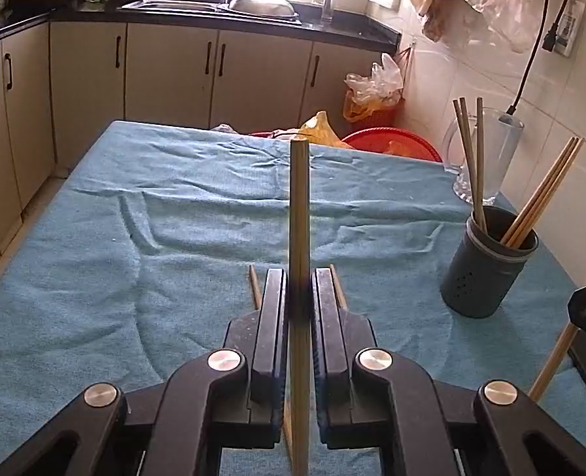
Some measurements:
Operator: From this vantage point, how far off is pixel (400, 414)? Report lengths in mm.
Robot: Approx. 68 mm
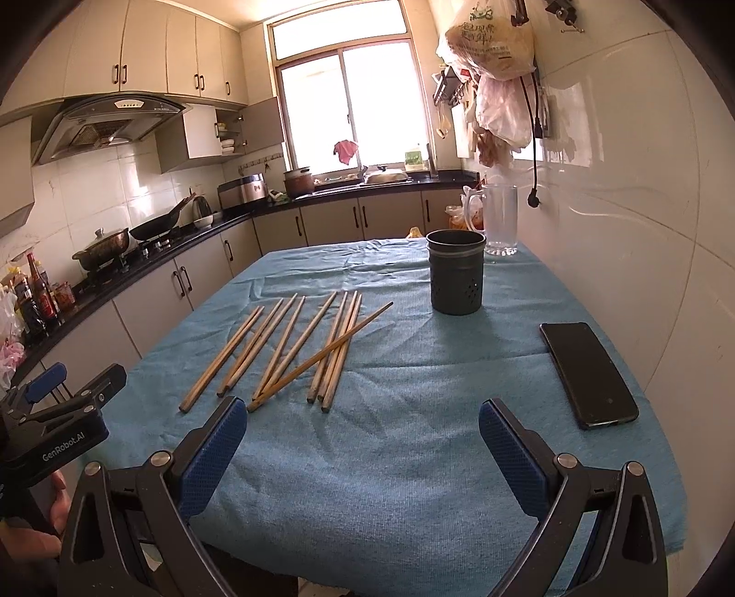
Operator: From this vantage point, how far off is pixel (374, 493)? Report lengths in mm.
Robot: Approx. 173 mm
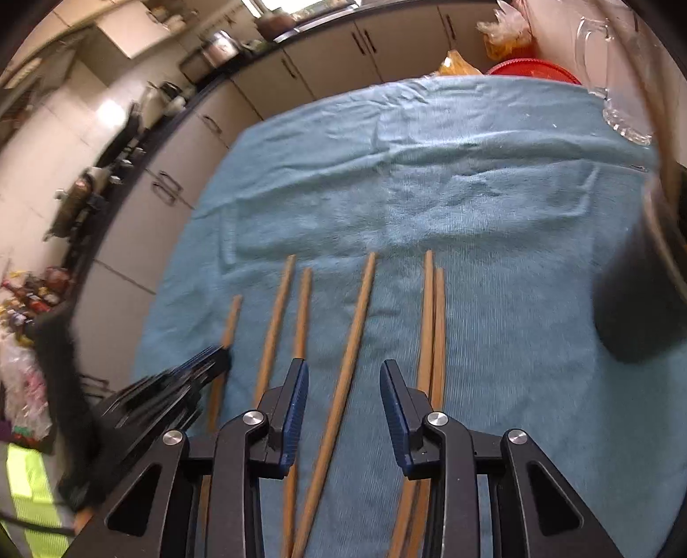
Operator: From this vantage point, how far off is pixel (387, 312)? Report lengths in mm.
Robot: Approx. 175 mm
